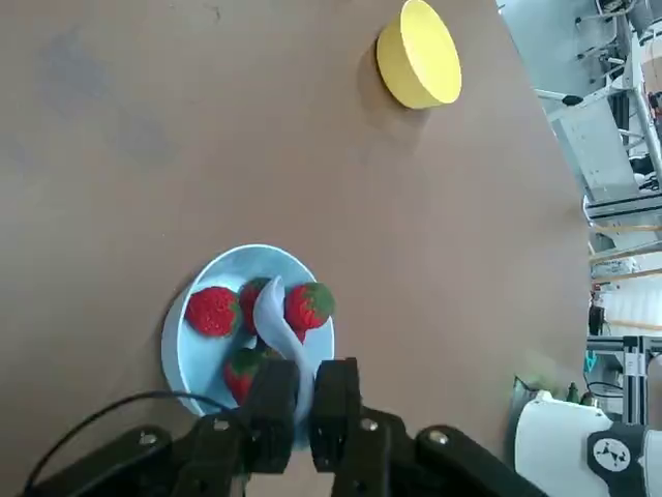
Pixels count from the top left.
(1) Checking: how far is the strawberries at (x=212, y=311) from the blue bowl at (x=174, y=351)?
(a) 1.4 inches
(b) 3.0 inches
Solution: a
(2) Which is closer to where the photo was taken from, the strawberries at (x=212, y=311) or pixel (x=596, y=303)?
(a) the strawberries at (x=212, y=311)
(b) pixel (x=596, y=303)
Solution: a
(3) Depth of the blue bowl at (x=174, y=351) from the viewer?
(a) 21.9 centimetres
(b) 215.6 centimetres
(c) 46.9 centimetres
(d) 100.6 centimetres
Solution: a
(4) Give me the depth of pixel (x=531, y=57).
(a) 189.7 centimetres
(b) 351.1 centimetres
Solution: b
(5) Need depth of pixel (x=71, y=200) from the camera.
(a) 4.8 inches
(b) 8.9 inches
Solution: b
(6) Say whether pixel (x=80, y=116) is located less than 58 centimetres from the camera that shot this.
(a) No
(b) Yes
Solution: b
